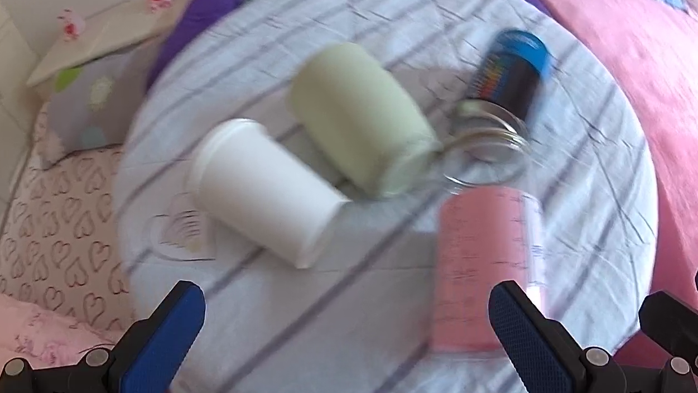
> If the photo were rotated 180 degrees, which side of the white cup located at (263, 189) would the pink labelled cup located at (481, 264) be on, right or left?
Left
> From the point of view of a person staring straight into this camera, is the pink labelled cup located at (481, 264) toward their right or left?
Left
> With y pointing up, when moving the mouse from the white cup located at (263, 189) to the pale green cup located at (361, 116), is the vertical offset negative or positive?
Positive
